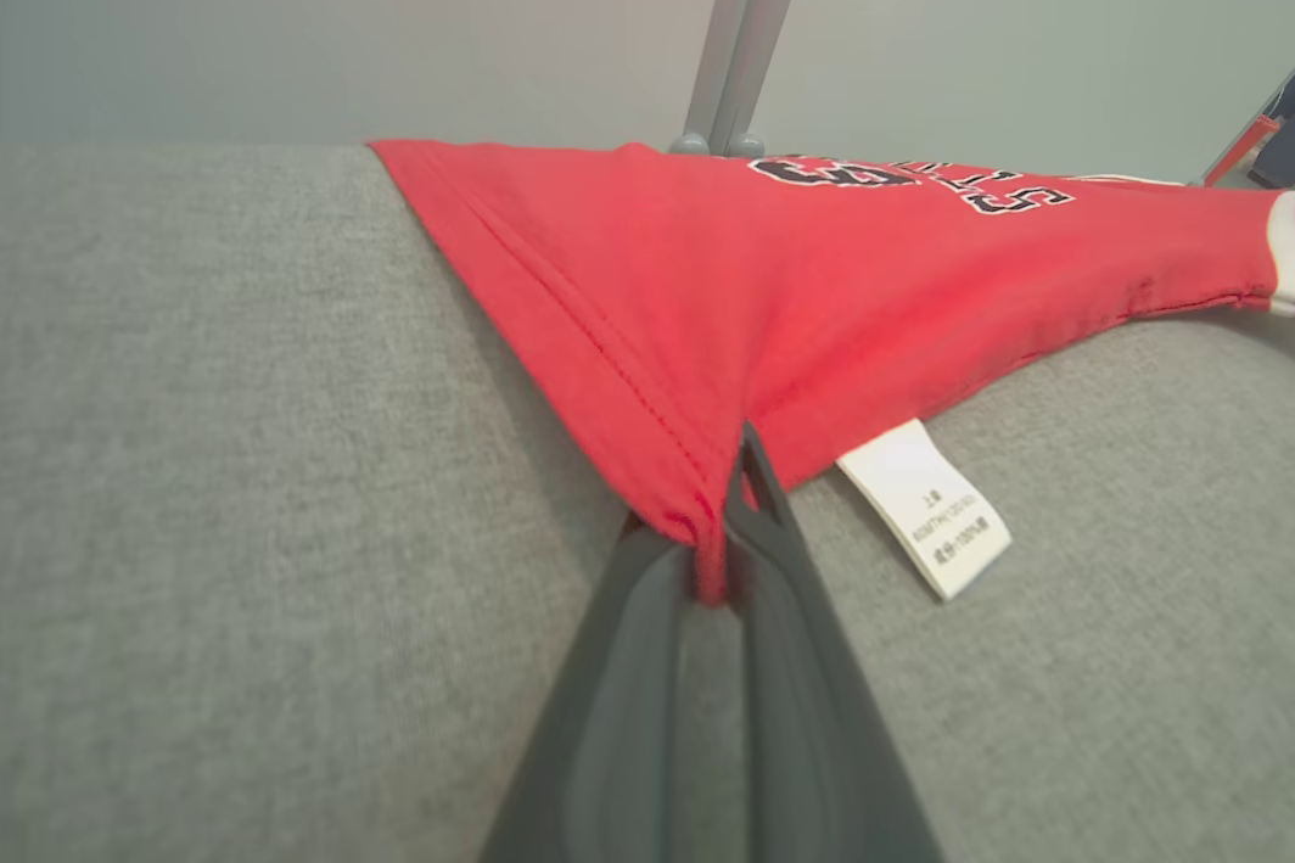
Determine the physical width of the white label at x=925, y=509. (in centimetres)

~3.2cm

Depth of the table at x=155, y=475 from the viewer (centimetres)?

~8.6cm

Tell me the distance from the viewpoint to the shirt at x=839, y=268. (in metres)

~0.154m

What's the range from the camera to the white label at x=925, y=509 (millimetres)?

~113mm

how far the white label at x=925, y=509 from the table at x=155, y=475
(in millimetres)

~128mm

